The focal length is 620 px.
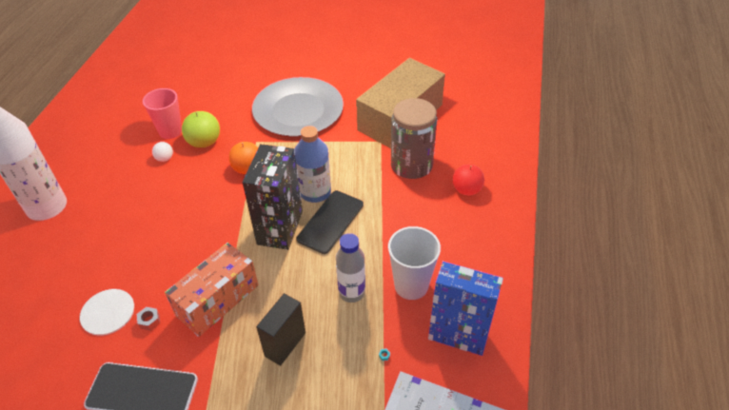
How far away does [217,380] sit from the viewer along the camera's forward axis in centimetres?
95.6

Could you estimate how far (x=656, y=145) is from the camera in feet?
7.352

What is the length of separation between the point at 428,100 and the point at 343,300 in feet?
1.652

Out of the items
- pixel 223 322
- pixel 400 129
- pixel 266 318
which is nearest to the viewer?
pixel 266 318

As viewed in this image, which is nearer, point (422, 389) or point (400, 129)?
point (422, 389)

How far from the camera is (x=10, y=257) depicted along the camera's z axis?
1120 millimetres

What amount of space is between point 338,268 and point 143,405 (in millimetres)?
355

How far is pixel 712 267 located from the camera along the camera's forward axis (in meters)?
1.878

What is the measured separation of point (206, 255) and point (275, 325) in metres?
0.272

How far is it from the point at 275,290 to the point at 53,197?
47.1 cm

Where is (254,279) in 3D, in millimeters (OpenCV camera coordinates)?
(-187, 126, 1050)

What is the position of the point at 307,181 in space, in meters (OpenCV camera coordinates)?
(-0.106, -0.045, 1.153)

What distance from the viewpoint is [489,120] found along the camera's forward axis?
1.352 m

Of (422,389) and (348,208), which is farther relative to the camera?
(348,208)

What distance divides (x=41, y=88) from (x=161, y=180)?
160.5 centimetres

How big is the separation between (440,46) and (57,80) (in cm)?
176.8

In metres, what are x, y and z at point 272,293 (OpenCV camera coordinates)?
(-0.158, 0.152, 1.061)

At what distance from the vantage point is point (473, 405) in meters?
0.909

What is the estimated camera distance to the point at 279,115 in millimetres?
1365

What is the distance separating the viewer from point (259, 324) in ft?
2.995

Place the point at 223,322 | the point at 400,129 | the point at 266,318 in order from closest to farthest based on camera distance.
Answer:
1. the point at 266,318
2. the point at 223,322
3. the point at 400,129

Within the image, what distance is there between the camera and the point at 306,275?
1.084 meters
